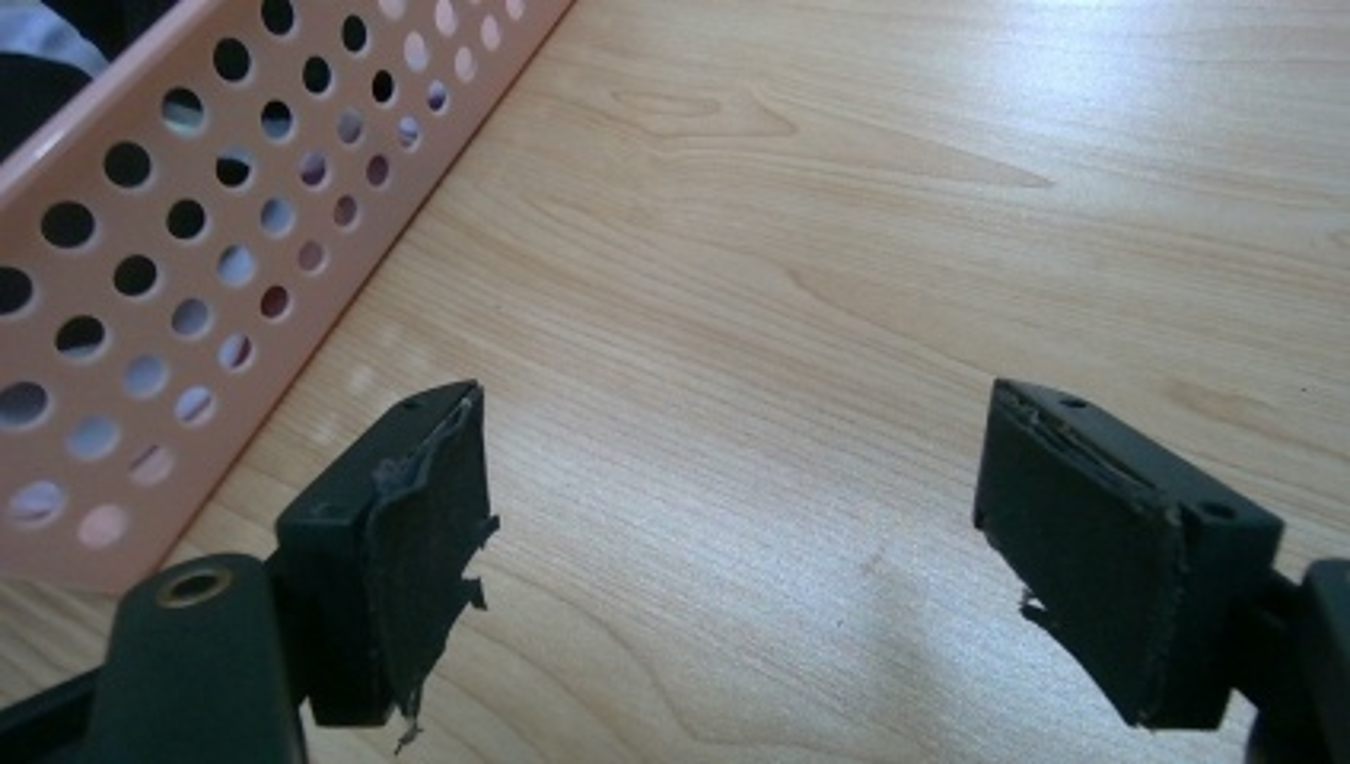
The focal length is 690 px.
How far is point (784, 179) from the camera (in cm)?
19.8
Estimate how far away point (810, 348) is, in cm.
17.2
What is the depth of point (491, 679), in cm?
14.5
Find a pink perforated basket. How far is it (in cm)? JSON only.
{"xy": [211, 195], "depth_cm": 14.5}
